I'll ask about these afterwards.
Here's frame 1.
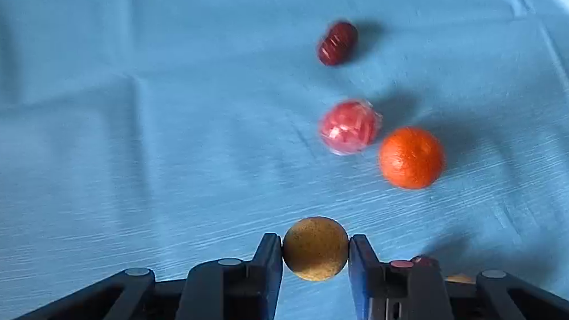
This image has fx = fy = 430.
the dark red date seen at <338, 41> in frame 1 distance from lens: 266 millimetres
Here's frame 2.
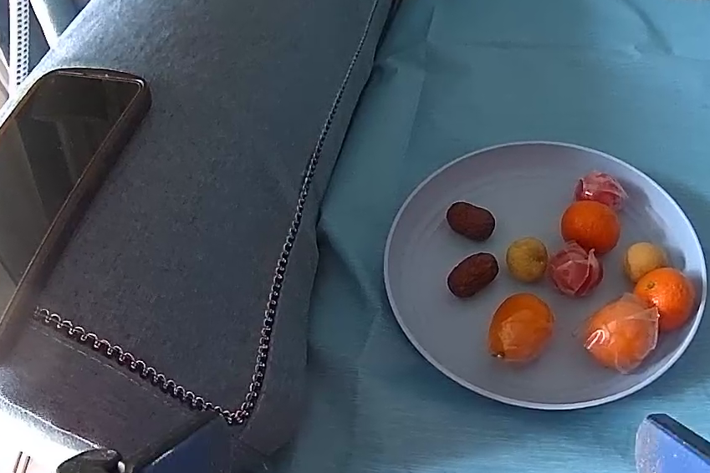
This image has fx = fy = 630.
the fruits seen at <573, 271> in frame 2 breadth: 32 millimetres
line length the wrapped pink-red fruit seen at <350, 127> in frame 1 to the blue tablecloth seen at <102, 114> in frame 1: 153 millimetres
